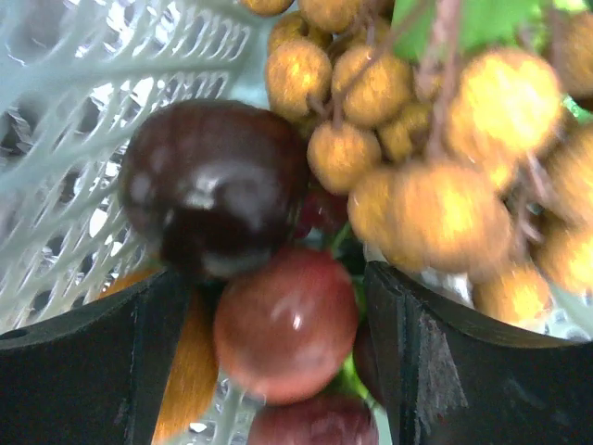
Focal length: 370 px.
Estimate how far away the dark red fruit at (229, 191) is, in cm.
11.5
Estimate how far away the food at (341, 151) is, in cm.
11.6
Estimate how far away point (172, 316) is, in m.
0.12
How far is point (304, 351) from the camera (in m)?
0.12
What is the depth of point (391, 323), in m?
0.11
